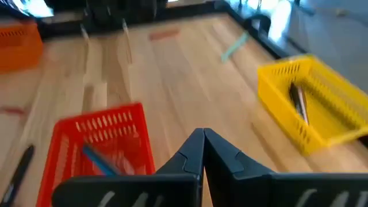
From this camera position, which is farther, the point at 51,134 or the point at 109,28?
the point at 109,28

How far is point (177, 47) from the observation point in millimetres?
457

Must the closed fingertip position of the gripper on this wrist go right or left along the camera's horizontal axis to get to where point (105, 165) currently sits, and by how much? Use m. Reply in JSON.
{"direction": "left", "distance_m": 0.112}

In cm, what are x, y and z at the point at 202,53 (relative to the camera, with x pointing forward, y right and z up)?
(44.0, 3.6, 11.9)

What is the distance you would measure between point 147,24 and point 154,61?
7.56 inches

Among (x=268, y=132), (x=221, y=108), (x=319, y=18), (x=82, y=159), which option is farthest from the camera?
(x=319, y=18)

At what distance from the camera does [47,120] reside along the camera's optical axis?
31.4 centimetres

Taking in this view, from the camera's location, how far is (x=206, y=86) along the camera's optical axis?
363 mm

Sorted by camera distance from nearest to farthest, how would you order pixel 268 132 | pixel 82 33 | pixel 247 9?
pixel 268 132
pixel 82 33
pixel 247 9

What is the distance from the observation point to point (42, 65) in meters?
0.418

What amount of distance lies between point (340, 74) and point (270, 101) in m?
1.898

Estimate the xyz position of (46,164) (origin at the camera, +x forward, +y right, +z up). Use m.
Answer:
(0.194, -0.148, -0.064)

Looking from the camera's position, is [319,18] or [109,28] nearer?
[109,28]

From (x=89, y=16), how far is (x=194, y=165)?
56.4 cm

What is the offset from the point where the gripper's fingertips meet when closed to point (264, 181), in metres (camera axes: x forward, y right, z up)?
(-0.071, 0.005, 0.003)

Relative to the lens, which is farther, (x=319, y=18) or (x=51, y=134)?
(x=319, y=18)

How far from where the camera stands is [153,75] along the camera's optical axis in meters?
0.389

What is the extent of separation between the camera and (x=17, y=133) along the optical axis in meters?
0.296

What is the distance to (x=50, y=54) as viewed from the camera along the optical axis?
450 mm

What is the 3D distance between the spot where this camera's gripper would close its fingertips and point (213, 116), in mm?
206

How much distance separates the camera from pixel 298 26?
2.314 metres

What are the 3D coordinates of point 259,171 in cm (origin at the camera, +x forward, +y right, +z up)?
(5.9, 2.3, -2.1)

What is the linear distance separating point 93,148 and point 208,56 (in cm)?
30.3

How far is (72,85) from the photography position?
0.371 m

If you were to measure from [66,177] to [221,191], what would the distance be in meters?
0.221

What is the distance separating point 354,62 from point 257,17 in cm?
195.1

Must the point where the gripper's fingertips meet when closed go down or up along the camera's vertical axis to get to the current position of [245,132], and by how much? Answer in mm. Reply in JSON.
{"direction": "down", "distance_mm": 25}
